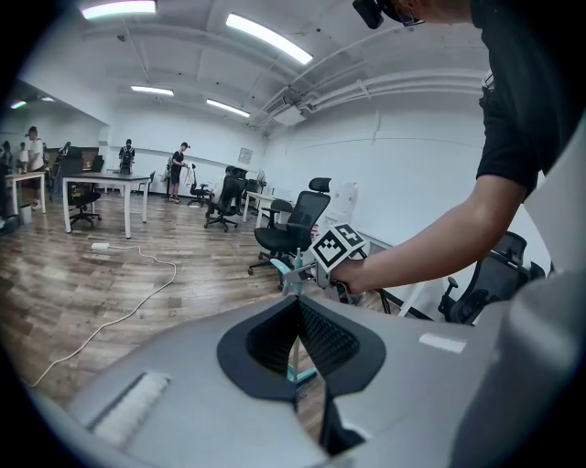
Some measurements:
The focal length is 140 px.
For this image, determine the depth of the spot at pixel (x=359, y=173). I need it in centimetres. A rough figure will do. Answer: 203 cm
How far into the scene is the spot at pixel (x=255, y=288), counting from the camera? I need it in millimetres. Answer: 1241 mm
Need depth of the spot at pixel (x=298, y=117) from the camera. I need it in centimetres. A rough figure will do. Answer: 282 cm
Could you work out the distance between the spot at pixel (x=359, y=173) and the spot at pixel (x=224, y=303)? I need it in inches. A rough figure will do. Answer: 96 in
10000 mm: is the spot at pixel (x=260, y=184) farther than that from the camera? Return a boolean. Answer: False
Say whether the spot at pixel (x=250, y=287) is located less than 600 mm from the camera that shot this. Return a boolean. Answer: False
